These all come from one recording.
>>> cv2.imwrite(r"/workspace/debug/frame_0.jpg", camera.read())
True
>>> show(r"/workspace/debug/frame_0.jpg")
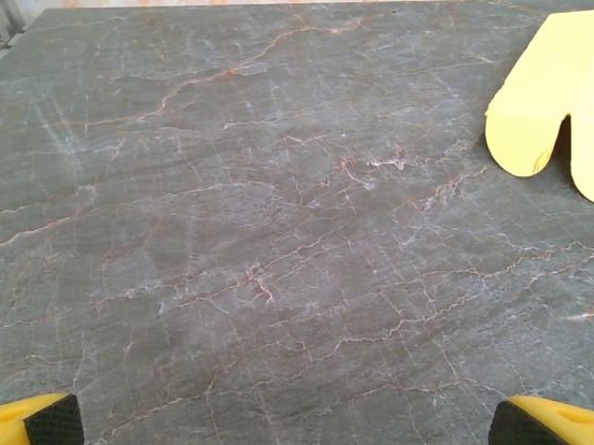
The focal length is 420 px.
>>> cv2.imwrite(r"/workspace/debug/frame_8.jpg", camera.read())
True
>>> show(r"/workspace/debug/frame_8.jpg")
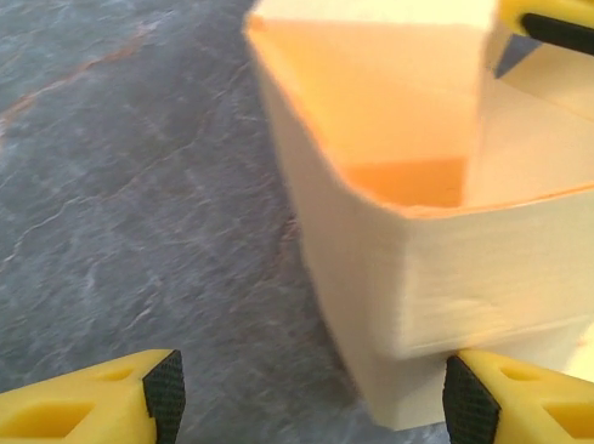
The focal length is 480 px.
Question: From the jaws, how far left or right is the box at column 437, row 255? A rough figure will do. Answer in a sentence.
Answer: The off-center distance of the box at column 437, row 255 from the gripper centerline is 17 mm to the right.

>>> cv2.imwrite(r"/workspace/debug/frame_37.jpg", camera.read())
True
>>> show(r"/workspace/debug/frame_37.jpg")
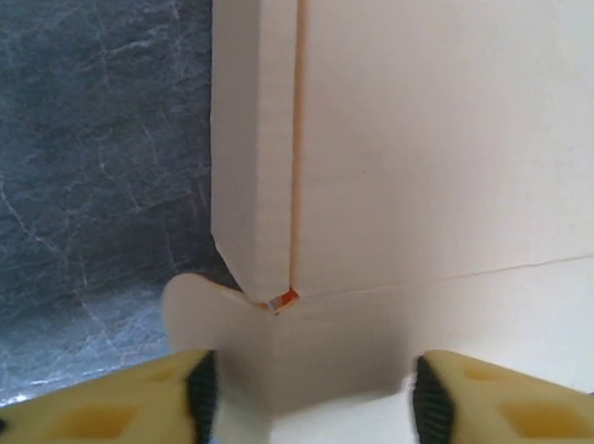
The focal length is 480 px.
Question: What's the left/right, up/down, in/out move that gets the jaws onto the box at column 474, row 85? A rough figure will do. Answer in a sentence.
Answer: The TCP reaches the box at column 474, row 85 after a tool-frame translation of 29 mm to the right, 52 mm up and 21 mm forward.

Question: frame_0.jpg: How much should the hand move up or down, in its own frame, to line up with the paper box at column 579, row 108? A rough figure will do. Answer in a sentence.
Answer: The gripper's vertical error to the paper box at column 579, row 108, expressed in its own frame, is 48 mm up.

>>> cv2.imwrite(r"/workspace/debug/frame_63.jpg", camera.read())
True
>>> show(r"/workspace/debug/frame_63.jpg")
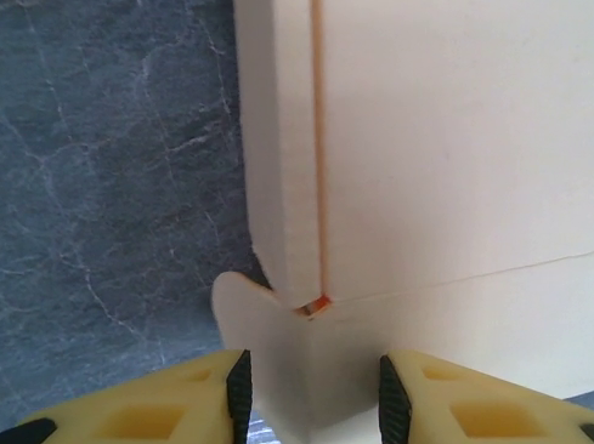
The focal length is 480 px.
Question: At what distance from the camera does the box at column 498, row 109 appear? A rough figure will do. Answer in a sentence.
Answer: The box at column 498, row 109 lies at roughly 89 mm from the camera.

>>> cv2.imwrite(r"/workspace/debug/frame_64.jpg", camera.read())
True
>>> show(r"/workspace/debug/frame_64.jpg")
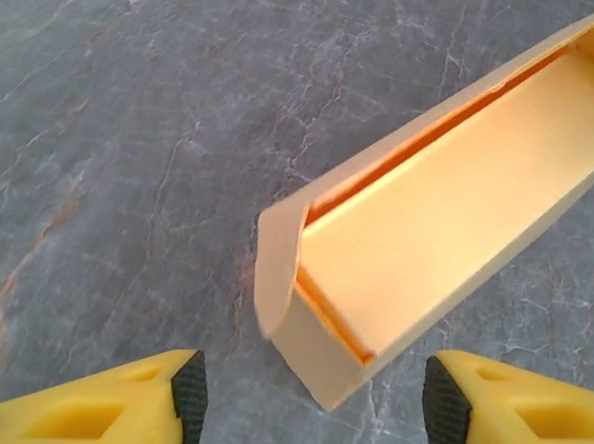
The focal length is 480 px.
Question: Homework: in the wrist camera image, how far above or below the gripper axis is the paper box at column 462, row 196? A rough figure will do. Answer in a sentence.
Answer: The gripper's vertical error to the paper box at column 462, row 196, expressed in its own frame, is 10 mm up.

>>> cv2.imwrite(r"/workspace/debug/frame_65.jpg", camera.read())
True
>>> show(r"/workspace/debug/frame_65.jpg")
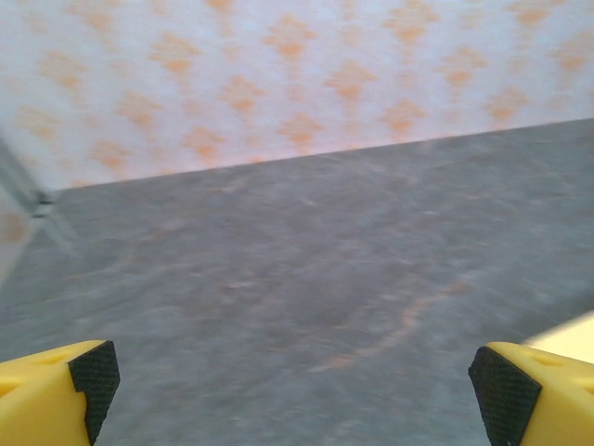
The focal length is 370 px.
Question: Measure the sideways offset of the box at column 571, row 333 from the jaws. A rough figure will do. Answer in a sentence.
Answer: The left-right offset of the box at column 571, row 333 with respect to the end effector is 206 mm to the right.

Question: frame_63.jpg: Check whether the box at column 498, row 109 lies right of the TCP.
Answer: yep

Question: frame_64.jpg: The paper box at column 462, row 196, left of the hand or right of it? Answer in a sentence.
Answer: Relative to my fingers, the paper box at column 462, row 196 is on my right.

